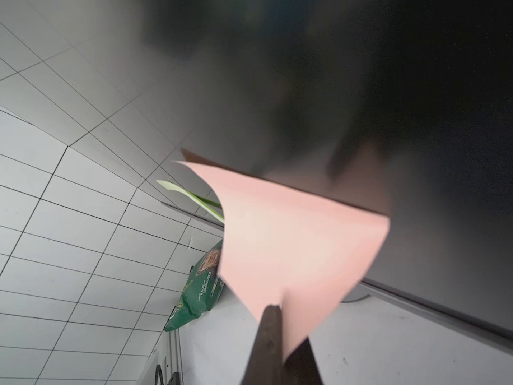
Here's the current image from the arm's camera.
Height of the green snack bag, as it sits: 2.7 inches
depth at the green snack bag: 21.8 inches
